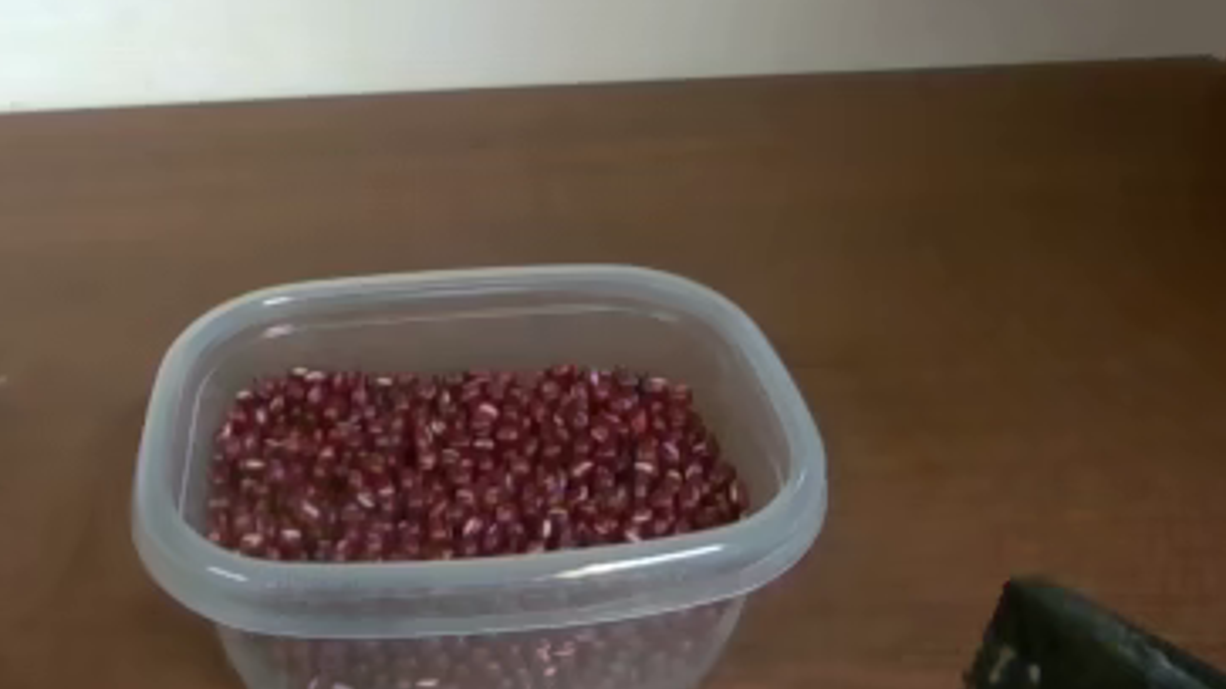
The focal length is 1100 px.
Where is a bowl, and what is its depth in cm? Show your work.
Pixel: (383, 646)
Opposite edges: (132, 516), (824, 484)
Size in the image = sqrt((824 - 132)^2 + (516 - 484)^2) = 693 px
Real size ≈ 15.5 cm
Distance = focal length * real size / size in the image = 1100 * 15.5 / 693 = 24.6 cm
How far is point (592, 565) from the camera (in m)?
0.227
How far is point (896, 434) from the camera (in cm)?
37.5
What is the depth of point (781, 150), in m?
0.566
